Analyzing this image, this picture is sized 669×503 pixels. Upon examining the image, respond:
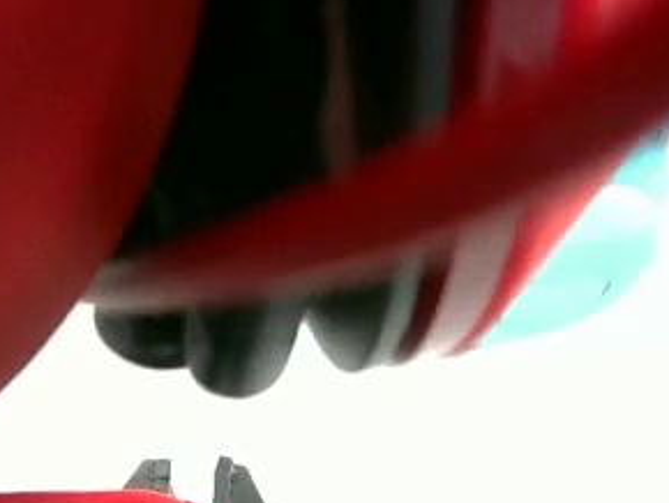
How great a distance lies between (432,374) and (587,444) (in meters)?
0.07

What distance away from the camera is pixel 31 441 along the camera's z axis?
200mm

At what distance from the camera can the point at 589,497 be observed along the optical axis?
0.30 metres

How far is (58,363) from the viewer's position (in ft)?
0.71

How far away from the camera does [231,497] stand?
117 mm

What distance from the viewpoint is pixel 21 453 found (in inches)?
7.77

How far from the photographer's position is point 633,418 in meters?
0.34

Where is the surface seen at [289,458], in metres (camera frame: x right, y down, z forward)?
(-0.012, 0.056, 0.240)

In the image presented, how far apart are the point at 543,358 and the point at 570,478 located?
46 millimetres

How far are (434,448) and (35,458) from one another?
0.408 feet

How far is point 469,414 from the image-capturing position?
0.29 meters

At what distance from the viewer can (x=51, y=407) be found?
0.21 meters

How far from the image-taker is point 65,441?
8.08 inches

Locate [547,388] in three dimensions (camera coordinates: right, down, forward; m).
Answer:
(0.073, 0.048, 0.318)

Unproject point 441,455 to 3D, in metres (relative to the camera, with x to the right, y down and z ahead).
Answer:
(0.032, 0.062, 0.272)
